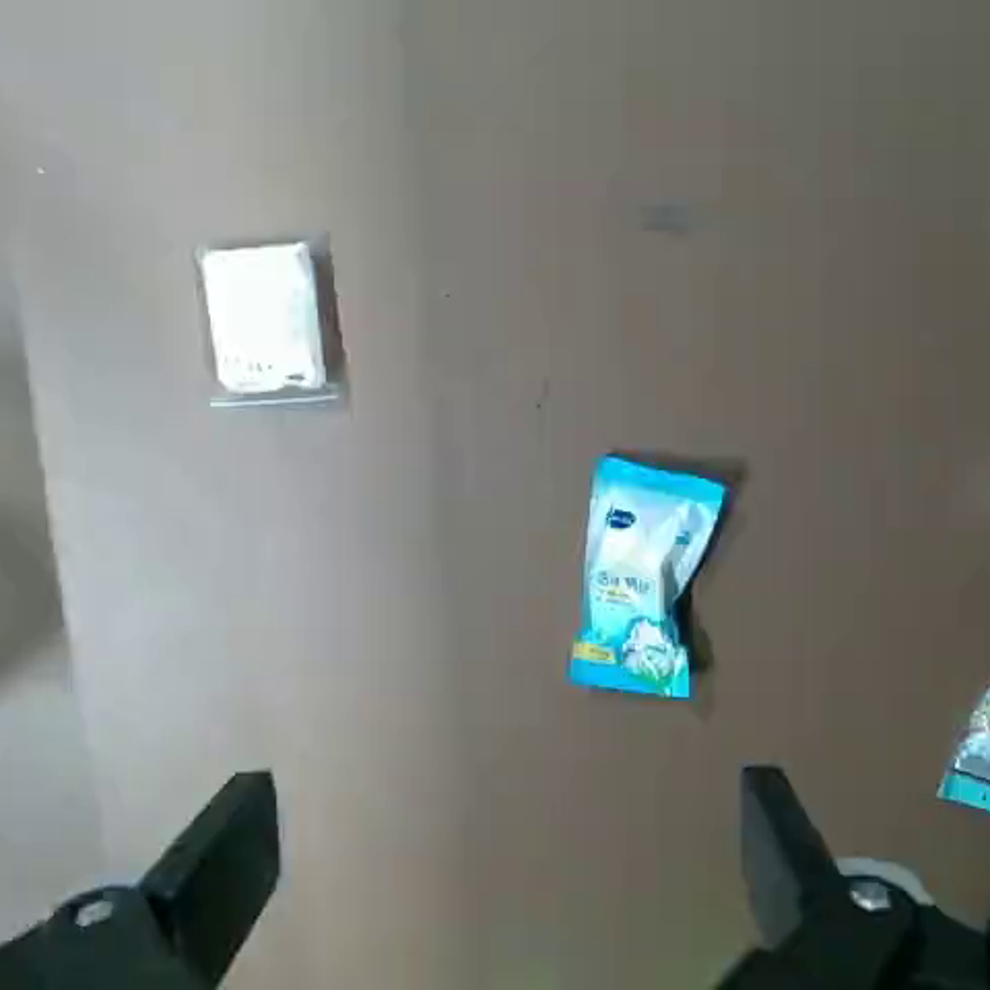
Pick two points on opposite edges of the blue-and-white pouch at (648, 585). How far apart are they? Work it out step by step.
Real span ≈ 17.6 cm
Edge pixels: (637, 692), (663, 460)
Span in the image = √((663 - 637)² + (692 - 460)²) = 233 px
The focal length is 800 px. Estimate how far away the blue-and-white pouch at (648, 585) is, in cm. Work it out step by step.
Depth = focal length · real span / span in the image = 800 · 17.6 / 233 = 60.4 cm
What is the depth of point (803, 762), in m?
0.62
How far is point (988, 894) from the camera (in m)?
0.64
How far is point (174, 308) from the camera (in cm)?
57.9
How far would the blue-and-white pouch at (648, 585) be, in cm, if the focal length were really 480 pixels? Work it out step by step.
Depth = focal length · real span / span in the image = 480 · 17.6 / 233 = 36.3 cm
